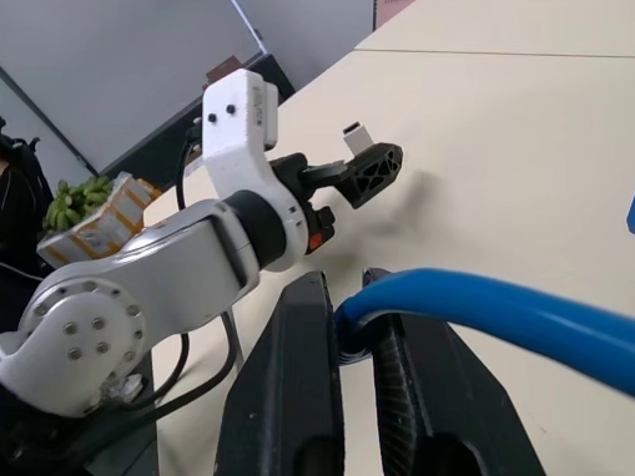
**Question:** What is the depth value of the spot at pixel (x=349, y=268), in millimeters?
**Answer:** 310 millimeters

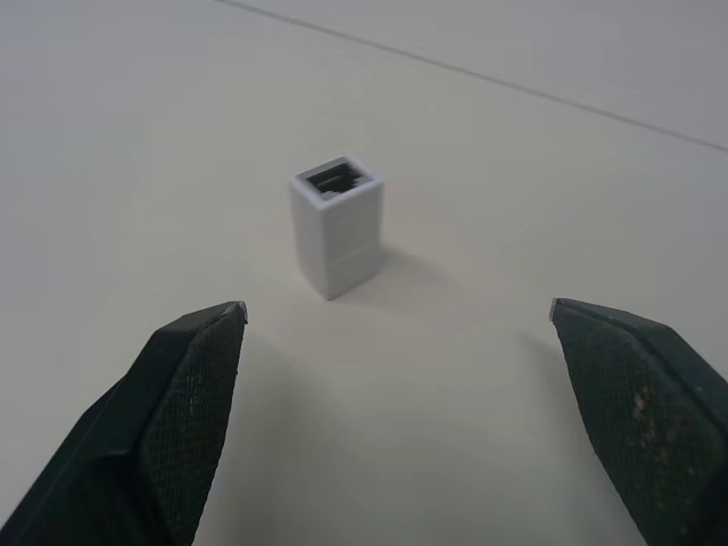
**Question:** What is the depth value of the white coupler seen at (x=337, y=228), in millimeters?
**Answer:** 113 millimeters

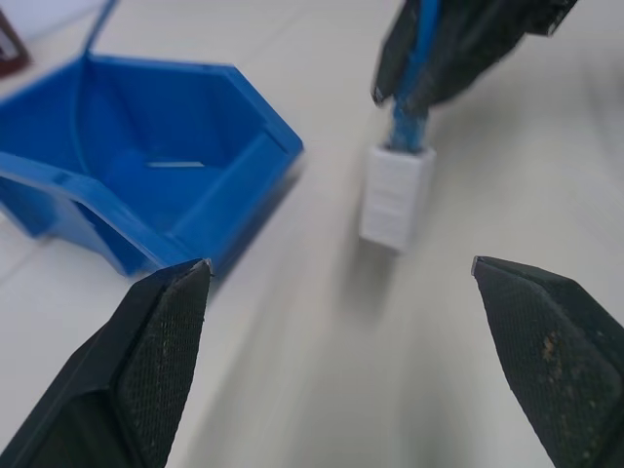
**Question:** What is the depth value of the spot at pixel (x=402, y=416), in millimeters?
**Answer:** 150 millimeters

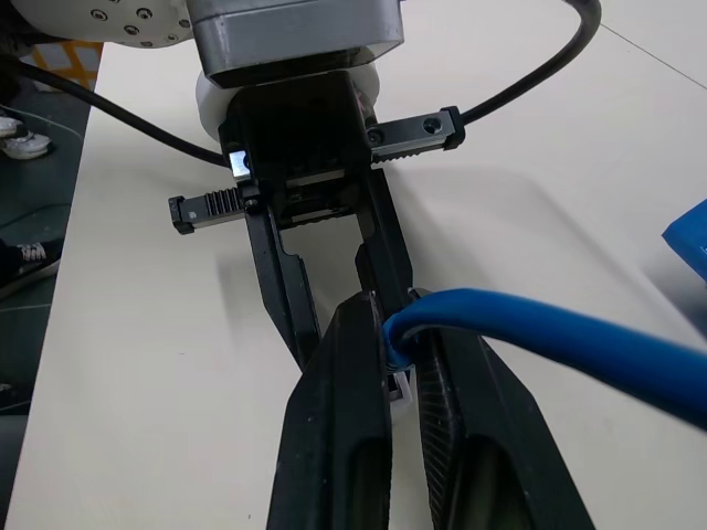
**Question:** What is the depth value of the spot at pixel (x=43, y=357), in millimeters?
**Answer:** 176 millimeters

